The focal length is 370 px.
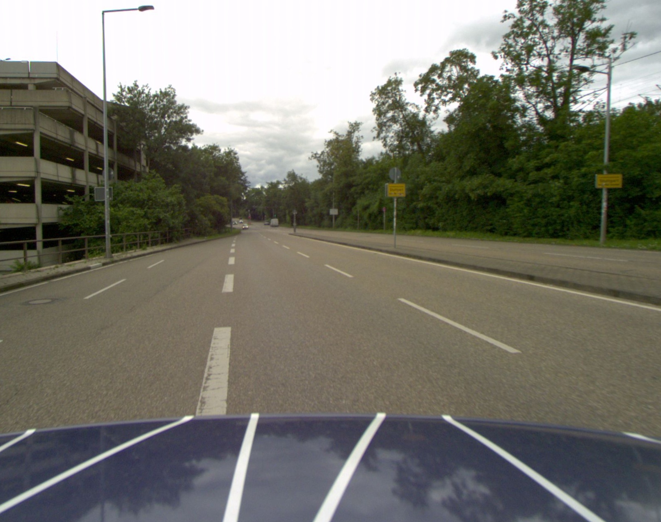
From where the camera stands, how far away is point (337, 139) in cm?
5973

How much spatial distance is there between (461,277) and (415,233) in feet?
76.3

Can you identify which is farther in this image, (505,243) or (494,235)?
(494,235)

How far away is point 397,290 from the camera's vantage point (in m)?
9.04

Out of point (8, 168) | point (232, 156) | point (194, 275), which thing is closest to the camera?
point (194, 275)

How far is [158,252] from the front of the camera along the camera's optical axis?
68.2ft

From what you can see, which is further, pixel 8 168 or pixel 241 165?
pixel 241 165

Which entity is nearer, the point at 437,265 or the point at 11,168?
the point at 437,265

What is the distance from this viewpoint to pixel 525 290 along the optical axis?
903cm

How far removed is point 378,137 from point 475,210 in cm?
1572

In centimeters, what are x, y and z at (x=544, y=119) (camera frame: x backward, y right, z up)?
(-2420, 1212, 836)

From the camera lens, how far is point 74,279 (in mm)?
11216

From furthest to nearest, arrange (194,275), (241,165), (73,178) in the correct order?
(241,165)
(73,178)
(194,275)

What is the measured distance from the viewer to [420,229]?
35996mm

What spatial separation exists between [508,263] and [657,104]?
36685mm

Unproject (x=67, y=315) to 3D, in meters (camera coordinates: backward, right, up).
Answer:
(-6.63, -5.22, -1.11)

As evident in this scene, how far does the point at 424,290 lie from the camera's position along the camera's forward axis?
8.92 metres

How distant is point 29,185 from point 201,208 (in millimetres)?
19112

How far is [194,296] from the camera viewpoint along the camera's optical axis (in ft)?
27.8

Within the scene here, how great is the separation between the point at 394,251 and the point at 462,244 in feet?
21.3

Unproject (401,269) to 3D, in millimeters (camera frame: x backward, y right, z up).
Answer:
(-12464, 2041, -229)

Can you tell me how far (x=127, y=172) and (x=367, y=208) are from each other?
99.5ft

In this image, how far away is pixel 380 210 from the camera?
44046 millimetres
